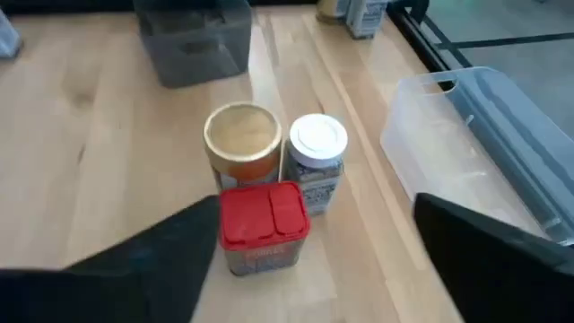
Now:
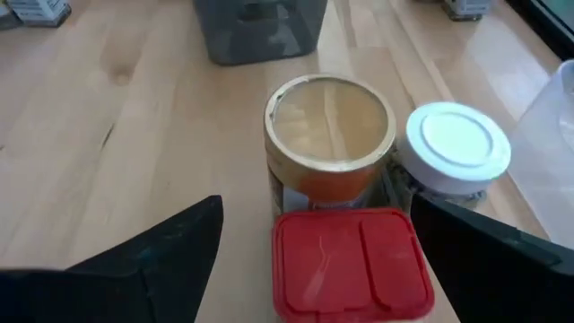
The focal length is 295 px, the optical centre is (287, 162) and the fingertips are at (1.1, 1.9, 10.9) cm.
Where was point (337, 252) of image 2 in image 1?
[255, 209]
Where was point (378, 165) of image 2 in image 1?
[274, 155]
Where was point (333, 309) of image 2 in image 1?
[252, 238]
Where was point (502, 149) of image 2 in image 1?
[343, 139]
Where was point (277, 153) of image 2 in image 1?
[213, 155]
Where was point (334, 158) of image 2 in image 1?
[247, 153]
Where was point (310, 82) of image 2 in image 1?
[231, 109]
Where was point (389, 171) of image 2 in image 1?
[285, 158]
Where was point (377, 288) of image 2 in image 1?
[277, 225]
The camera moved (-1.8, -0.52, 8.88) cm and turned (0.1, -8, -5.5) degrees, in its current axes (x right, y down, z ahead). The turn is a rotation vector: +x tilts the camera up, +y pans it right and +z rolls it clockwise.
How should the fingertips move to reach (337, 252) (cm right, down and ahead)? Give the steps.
Same point in image 1: (255, 209)
Lens distortion: small
Without the rotation = (255, 209) rotated by (-0.1, 8, 5.5) degrees = (292, 208)
Disparity in x = 292 - 337 = -45 px
Pixels from centre = 292 - 287 = 5 px
Depth = (focal length * move right - pixels from centre * move ahead) / disparity = (295 * (-1.8) - 5 * 8.88) / (-45) = (-531 - 44.4) / (-45) = -575.4 / (-45) = 12.8 cm
Right of the camera = (x - centre x) * depth / focal length = (337 - 287) * 12.8 / 295 = 2.2 cm
Down from the camera = (y - centre y) * depth / focal length = (252 - 162) * 12.8 / 295 = 3.9 cm
Offset = (right, down, depth) - fingertips = (2.2, 3.9, 12.8) - (1.1, 1.9, 10.9) = (1.1, 2.0, 1.9) cm
Between the fingers? no
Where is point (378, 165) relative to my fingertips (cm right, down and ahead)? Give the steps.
Same point in image 1: (274, 155)
Lens distortion: small
Without the rotation = (274, 155) rotated by (-0.1, 8, 5.5) degrees = (316, 156)
Disparity in x = 316 - 378 = -62 px
Pixels from centre = 316 - 287 = 29 px
Depth = (focal length * move right - pixels from centre * move ahead) / disparity = (295 * (-1.8) - 29 * 8.88) / (-62) = (-531 - 257.52) / (-62) = -788.52 / (-62) = 12.7 cm
Right of the camera = (x - centre x) * depth / focal length = (378 - 287) * 12.7 / 295 = 3.9 cm
Down from the camera = (y - centre y) * depth / focal length = (165 - 162) * 12.7 / 295 = 0.1 cm
Offset = (right, down, depth) - fingertips = (3.9, 0.1, 12.7) - (1.1, 1.9, 10.9) = (2.8, -1.8, 1.8) cm
Between the fingers? no
